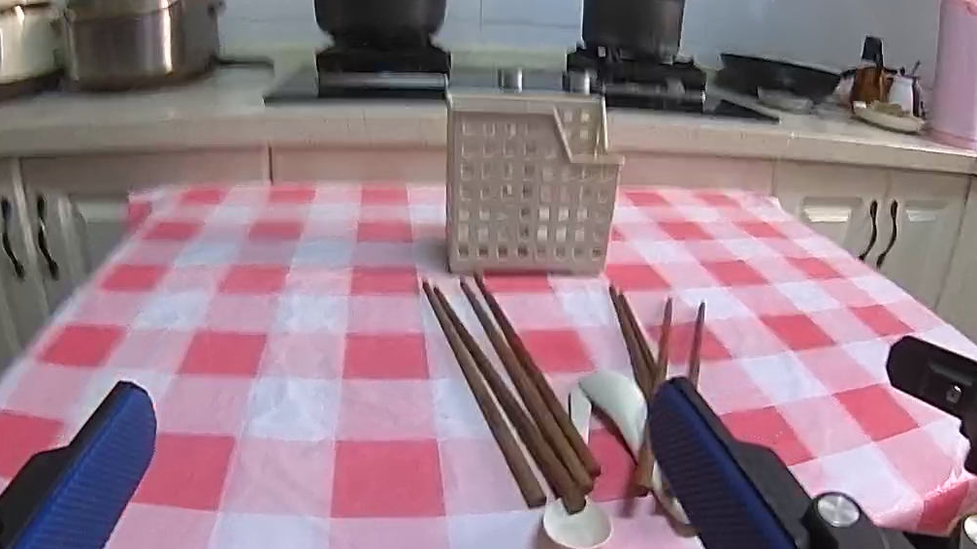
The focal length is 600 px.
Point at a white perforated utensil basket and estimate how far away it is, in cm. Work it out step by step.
Location: (532, 174)
Endpoints: (447, 181), (616, 184)
Span in pixels = sqrt((616 - 447)**2 + (184 - 181)**2) = 169 px
Actual span ~ 14.4 cm
Distance from the camera = focal length * actual span / span in pixels = 600 * 14.4 / 169 = 51.1 cm
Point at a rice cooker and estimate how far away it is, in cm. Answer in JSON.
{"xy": [4, 20], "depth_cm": 85.4}
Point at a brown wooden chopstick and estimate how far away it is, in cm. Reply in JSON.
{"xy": [456, 332], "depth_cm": 42.6}
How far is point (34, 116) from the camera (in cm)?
77.4
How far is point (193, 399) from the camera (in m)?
0.345
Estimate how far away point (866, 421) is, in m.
0.297
